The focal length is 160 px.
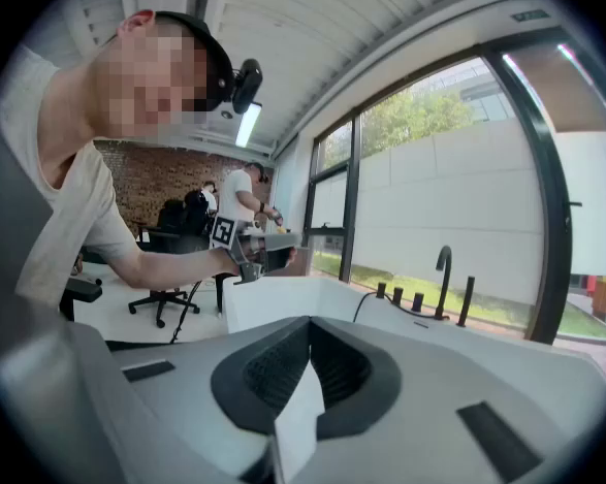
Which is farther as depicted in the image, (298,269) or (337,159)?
(337,159)

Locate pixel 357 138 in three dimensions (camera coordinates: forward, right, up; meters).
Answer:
(1.541, 0.627, 1.191)

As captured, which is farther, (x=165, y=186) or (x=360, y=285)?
(x=165, y=186)

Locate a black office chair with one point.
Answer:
(165, 300)

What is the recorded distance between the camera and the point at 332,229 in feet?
6.229

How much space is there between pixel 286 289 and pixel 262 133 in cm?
312.1

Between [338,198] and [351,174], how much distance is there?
0.368 m

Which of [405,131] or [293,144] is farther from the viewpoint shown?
[293,144]

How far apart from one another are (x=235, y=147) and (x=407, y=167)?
343.0cm

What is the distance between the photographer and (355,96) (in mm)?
1377

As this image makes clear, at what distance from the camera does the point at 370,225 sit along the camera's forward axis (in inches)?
55.54

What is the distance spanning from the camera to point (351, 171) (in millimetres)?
1579

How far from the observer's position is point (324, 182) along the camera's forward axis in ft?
7.087

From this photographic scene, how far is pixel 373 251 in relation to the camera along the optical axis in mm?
1357

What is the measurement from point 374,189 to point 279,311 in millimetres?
1347

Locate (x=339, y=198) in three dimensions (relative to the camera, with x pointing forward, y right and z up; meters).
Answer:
(1.855, 0.445, 0.536)

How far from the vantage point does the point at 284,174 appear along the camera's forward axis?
9.300 feet

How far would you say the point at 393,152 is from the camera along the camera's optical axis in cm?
118.6
